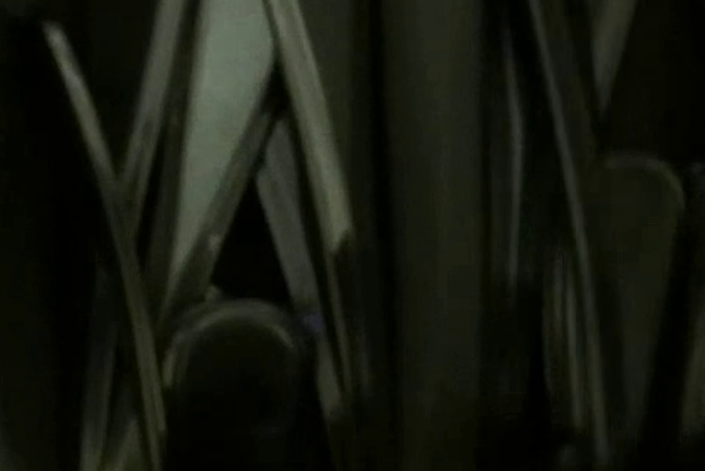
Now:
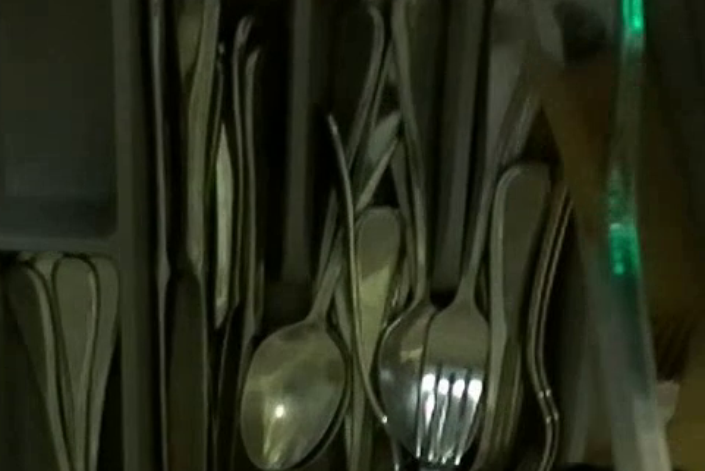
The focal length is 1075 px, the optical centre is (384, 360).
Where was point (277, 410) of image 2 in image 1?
out of view
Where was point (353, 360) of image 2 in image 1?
out of view
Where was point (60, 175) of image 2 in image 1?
out of view
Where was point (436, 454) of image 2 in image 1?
out of view
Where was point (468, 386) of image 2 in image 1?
out of view
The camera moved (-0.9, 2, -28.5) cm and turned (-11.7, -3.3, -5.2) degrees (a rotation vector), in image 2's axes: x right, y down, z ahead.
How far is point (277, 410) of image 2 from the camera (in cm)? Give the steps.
In image 1: out of view, so can't triangulate
Estimated depth ≈ 44.4 cm
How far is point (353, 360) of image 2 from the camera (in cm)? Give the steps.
In image 1: out of view, so can't triangulate
Estimated depth ≈ 45.0 cm
